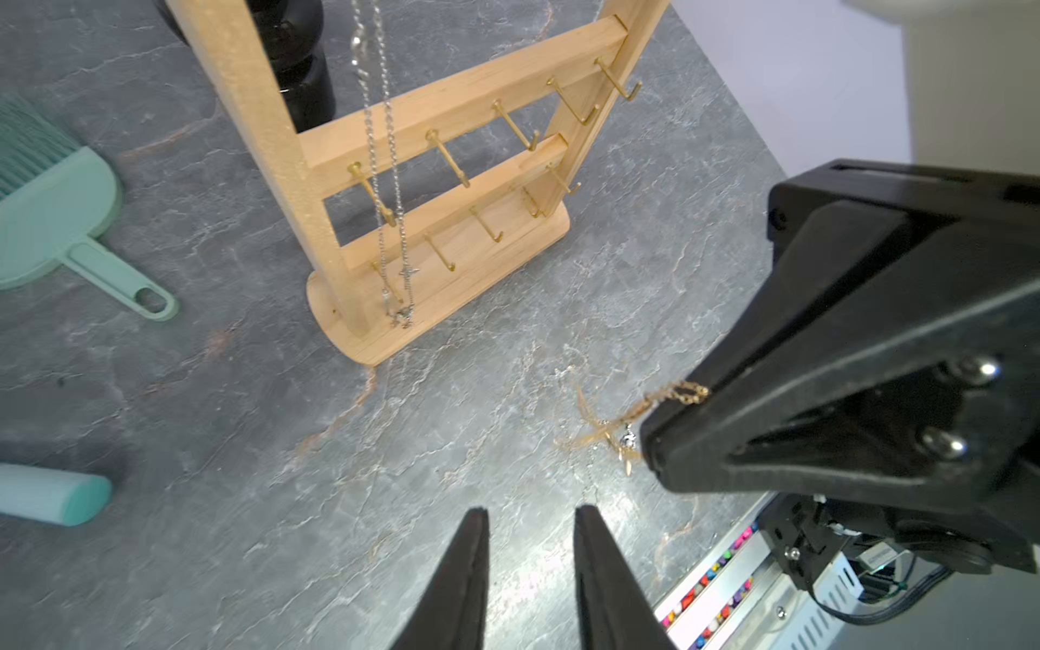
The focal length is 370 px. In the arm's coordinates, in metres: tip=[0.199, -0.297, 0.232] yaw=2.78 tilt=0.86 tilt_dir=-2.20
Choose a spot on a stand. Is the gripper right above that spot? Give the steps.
Stand: at (451, 107)
Going straight down, the gripper lands at: (445, 486)
Offset right in the picture ≈ -0.026 m
Offset up in the picture ≈ 0.162 m
Picture right, in the arm's axes = (cos(yaw), sin(yaw)) = (cos(2.78), sin(2.78)) = (-0.935, 0.354)
Picture up, in the arm's axes = (-sin(yaw), cos(yaw)) = (-0.354, -0.935)
Move = offset right × picture right + offset up × picture up = -0.026 × (-0.935, 0.354) + 0.162 × (-0.354, -0.935) = (-0.033, -0.161) m
New position = tip + move = (0.199, -0.297) + (-0.033, -0.161) = (0.166, -0.458) m
Length of the move = √((-0.033)² + (-0.161)²) = 0.164 m
Lined up (within 0.02 m)? 0.164 ≥ 0.02, so no
